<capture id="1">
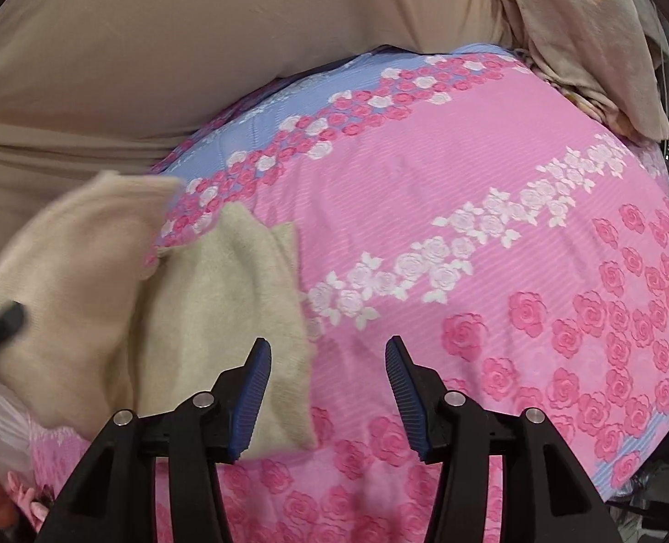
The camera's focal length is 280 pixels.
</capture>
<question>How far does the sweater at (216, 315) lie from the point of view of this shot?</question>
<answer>0.252 meters</answer>
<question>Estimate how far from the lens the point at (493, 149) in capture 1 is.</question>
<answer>0.258 meters</answer>
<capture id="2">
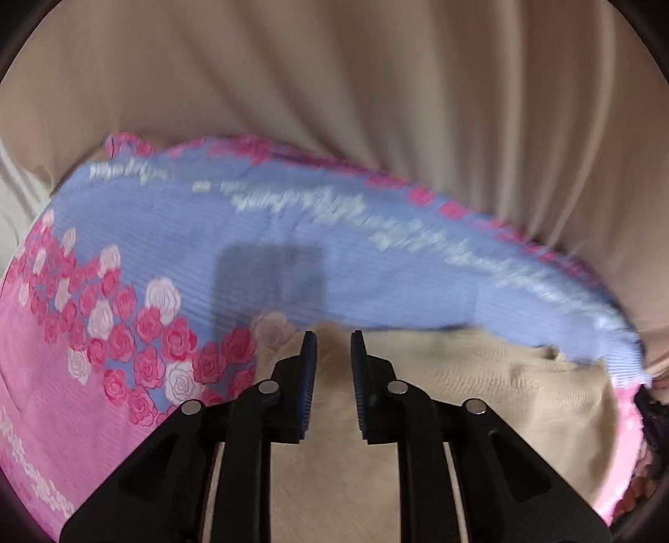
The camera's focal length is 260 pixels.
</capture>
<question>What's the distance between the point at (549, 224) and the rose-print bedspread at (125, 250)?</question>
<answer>0.482 meters</answer>
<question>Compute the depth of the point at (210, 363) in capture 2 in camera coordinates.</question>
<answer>0.167 meters</answer>
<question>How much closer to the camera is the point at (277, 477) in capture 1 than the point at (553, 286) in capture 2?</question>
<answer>0.086 meters</answer>
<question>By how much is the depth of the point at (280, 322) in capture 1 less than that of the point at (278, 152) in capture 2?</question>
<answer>0.083 meters</answer>
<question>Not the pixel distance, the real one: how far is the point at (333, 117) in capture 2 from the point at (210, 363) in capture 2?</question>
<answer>0.242 meters</answer>
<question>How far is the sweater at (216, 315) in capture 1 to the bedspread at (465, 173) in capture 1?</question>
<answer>0.284 meters</answer>
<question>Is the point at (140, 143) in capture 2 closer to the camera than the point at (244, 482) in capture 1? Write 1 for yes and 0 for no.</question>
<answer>0</answer>
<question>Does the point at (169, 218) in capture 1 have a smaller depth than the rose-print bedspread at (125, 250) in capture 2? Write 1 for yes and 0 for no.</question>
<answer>0</answer>
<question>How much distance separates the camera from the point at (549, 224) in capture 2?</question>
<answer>0.232 meters</answer>
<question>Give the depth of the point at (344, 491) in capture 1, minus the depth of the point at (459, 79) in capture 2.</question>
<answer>0.028 meters</answer>
